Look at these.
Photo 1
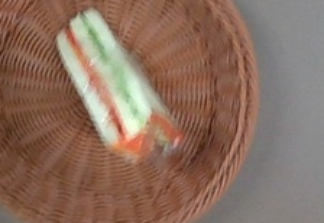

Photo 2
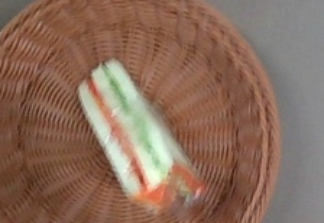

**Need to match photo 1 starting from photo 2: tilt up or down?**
down

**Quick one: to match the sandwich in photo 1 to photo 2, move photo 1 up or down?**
down

